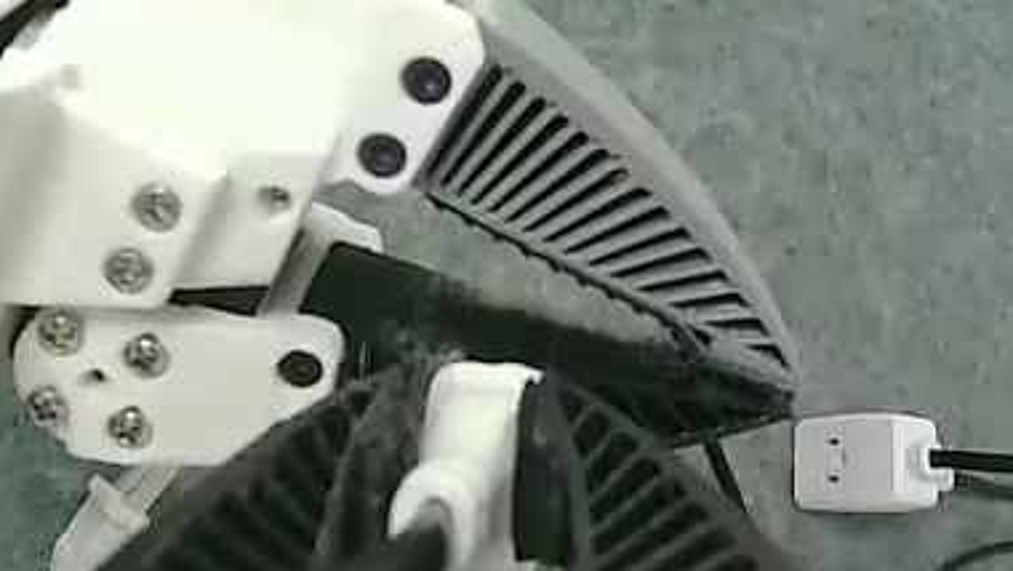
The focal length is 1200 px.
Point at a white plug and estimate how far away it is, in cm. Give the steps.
Position in the image: (854, 460)
Endpoints: (873, 414), (873, 510)
Apparent size = 510 − 414 = 96 px
True size ≈ 2.9 cm
Depth = focal length × true size ÷ apparent size = 1200 × 2.9 ÷ 96 = 36.2 cm
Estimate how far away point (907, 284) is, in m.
0.453
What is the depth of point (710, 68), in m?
0.432
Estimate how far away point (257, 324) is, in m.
0.149
